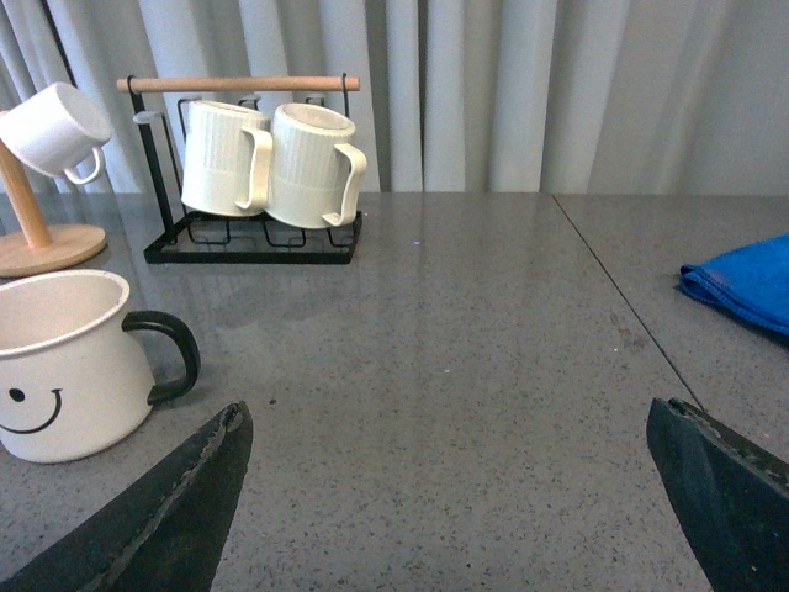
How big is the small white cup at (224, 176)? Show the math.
Real size ≈ 10.4 cm
Opposite edges: (221, 215), (232, 105)
Apparent size = √((232 - 221)² + (215 - 105)²) = 111 px
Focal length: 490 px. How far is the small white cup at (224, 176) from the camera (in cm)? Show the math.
Depth = focal length · real size / apparent size = 490 · 10.4 / 111 = 45.9 cm
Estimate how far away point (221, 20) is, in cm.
65.7
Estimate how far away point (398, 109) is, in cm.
70.0
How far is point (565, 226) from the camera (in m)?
0.616
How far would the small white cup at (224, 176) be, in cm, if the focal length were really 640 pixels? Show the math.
Depth = focal length · real size / apparent size = 640 · 10.4 / 111 = 60.0 cm
